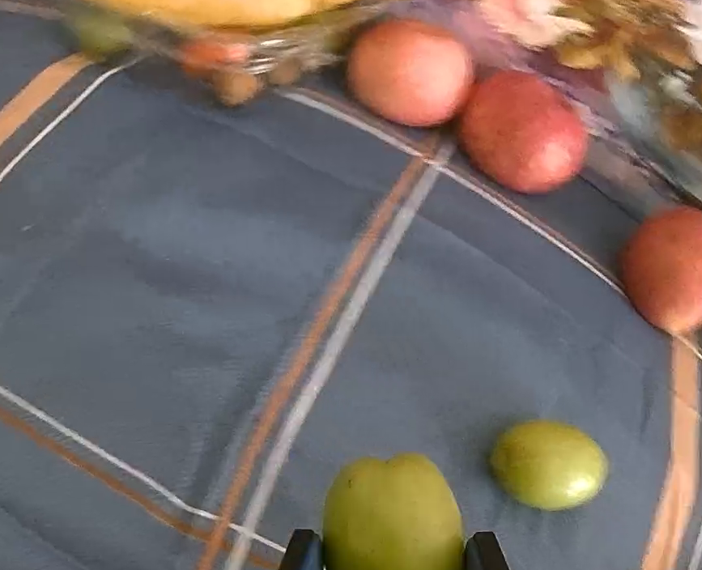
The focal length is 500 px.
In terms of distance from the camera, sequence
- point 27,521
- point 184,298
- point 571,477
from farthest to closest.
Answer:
point 184,298, point 571,477, point 27,521

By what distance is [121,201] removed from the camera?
8.59 inches

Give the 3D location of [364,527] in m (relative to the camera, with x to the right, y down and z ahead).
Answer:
(0.003, 0.057, 0.108)

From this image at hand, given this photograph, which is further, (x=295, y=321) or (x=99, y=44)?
(x=99, y=44)

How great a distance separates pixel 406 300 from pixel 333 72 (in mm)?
170

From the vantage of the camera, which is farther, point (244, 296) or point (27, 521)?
point (244, 296)

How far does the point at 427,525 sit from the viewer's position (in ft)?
0.347

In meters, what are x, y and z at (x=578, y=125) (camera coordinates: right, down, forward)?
(0.132, -0.103, 0.270)

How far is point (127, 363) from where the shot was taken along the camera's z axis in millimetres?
181

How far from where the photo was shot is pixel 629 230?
325mm

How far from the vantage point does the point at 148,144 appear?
23.9 cm

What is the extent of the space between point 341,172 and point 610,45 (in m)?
0.198

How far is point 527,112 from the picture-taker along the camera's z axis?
0.262m

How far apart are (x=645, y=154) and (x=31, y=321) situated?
377mm

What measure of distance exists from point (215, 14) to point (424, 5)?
0.145 m

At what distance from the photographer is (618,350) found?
25.6cm

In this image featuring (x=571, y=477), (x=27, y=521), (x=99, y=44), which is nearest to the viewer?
(x=27, y=521)

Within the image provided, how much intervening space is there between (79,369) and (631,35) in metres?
0.354

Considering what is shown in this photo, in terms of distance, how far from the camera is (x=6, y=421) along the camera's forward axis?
0.511ft

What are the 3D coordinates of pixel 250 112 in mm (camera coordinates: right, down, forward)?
(-56, -100, 268)

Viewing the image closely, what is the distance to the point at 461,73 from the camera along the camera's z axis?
0.892ft

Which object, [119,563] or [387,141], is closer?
[119,563]

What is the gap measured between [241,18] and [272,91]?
5.8 centimetres
